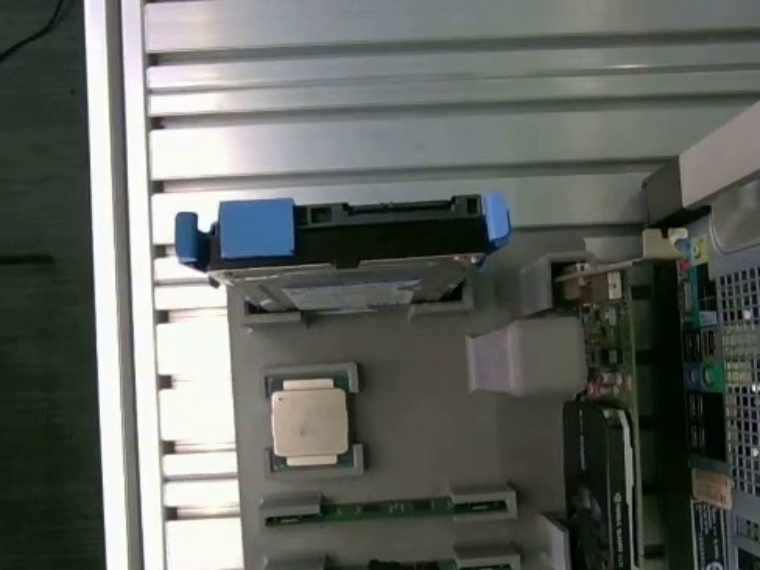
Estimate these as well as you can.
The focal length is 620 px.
Could a parallel gripper set to 0.8 in close around the square silver processor at (309, 415)? Answer: No.
